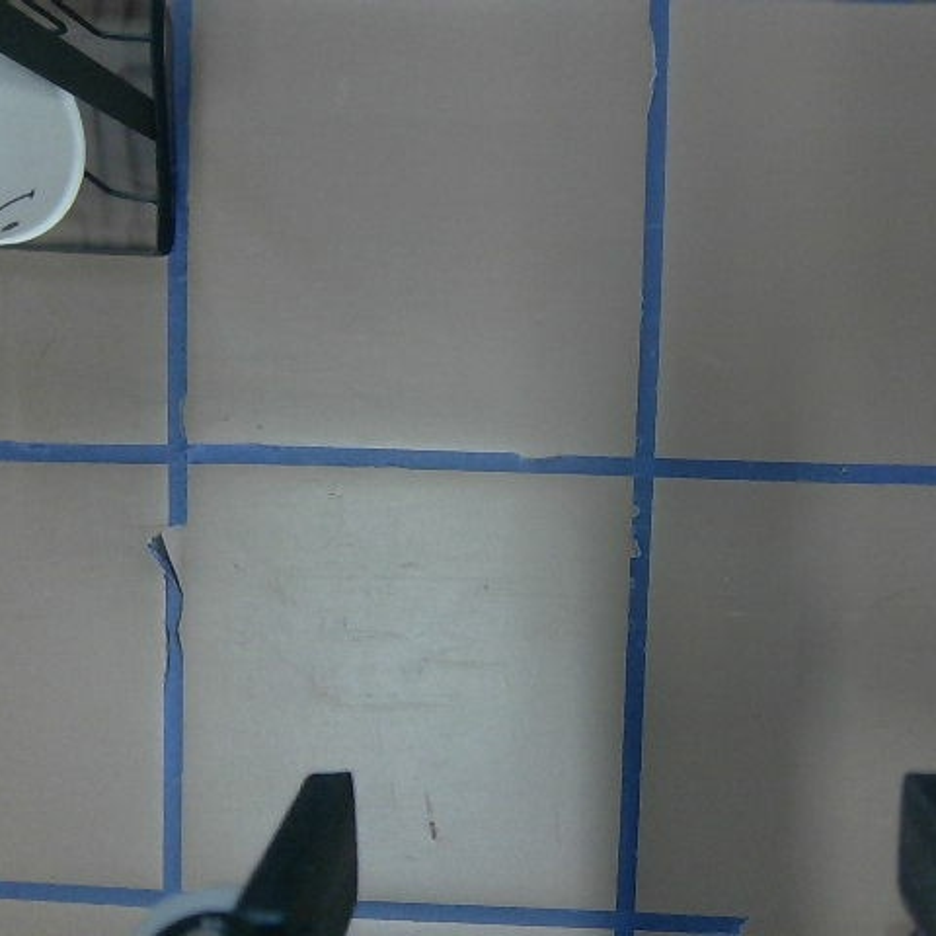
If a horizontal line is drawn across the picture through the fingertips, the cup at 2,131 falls above it.
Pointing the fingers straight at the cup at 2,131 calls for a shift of 0.220 m to the left and 0.164 m up.
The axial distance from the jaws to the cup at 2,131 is 0.196 m.
